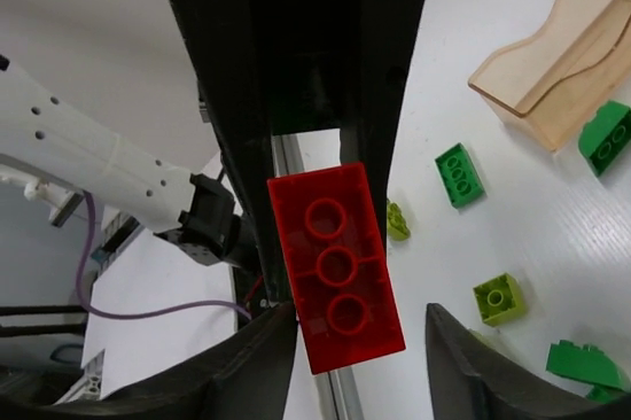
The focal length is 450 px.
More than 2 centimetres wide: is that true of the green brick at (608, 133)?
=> Yep
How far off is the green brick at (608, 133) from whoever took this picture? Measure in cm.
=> It's 33.5 centimetres away.
